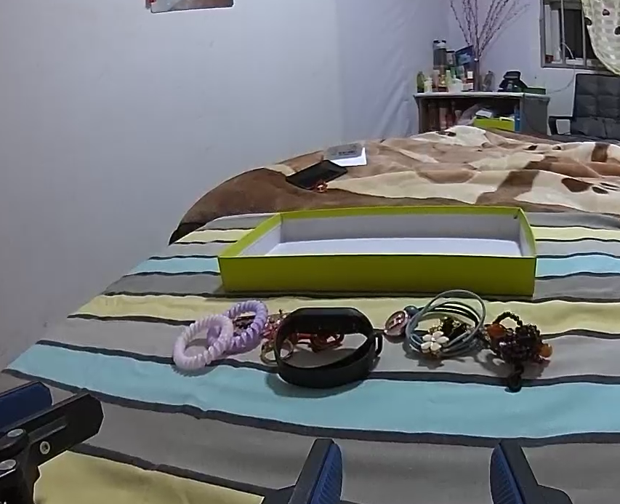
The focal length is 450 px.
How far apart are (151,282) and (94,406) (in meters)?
0.32

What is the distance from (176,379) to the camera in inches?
11.35

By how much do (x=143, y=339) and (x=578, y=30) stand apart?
2954mm

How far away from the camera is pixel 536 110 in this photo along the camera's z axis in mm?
2363

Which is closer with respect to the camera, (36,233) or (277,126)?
(36,233)

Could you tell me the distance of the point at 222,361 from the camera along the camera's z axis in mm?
298

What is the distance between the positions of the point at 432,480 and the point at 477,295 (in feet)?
0.61

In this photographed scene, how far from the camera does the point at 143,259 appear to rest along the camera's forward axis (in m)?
1.70

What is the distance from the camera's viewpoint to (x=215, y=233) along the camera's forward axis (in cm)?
62.8

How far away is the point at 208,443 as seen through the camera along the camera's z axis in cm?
21.9

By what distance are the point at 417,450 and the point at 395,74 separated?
2.68 metres

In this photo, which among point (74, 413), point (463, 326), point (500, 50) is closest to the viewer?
point (74, 413)

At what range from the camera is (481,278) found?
331mm

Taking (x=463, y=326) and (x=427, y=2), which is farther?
(x=427, y=2)

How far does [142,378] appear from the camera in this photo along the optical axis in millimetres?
296

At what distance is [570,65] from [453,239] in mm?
2630

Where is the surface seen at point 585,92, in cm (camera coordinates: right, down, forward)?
(153.9, -104.1, 218.5)

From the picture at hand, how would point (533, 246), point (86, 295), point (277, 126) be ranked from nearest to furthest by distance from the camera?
point (533, 246) < point (86, 295) < point (277, 126)

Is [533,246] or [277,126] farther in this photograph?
[277,126]

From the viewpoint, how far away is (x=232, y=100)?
6.109 feet

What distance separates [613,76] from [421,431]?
109.04 inches

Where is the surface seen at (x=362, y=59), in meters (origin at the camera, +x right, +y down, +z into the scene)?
(0.236, -1.085, 2.339)

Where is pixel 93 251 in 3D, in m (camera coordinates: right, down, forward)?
(-0.822, -0.038, 1.555)
